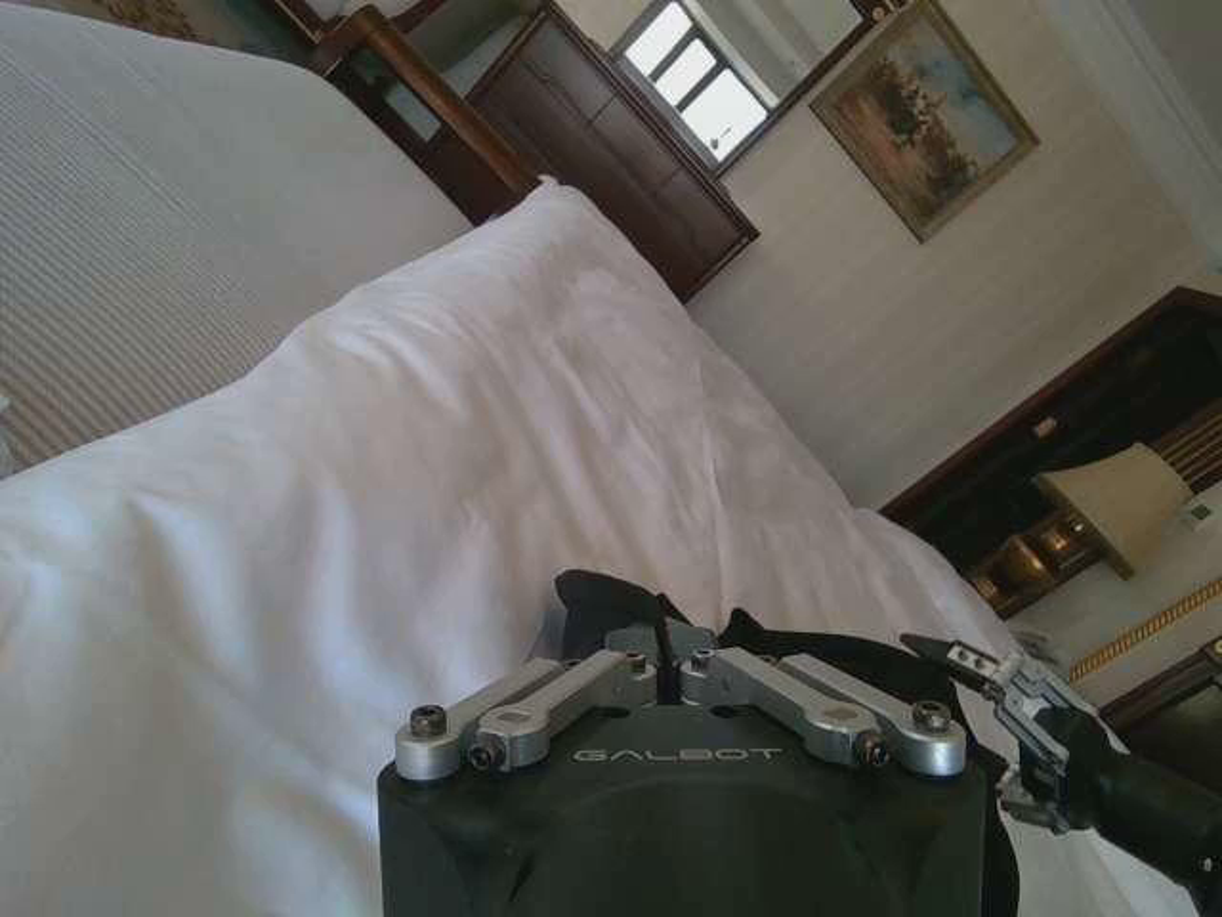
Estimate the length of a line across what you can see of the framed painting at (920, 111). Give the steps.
True size ≈ 80.4 cm
Edge pixels: (866, 46), (985, 190)
Apparent size = √((985 - 866)² + (190 - 46)²) = 187 px
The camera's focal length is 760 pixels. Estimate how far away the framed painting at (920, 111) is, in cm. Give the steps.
Depth = focal length · true size / apparent size = 760 · 80.4 / 187 = 326.8 cm
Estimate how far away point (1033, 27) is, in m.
3.019
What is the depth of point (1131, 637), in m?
2.324
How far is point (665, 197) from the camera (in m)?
2.903
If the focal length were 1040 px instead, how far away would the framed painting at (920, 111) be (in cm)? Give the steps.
Depth = focal length · true size / apparent size = 1040 · 80.4 / 187 = 447.1 cm
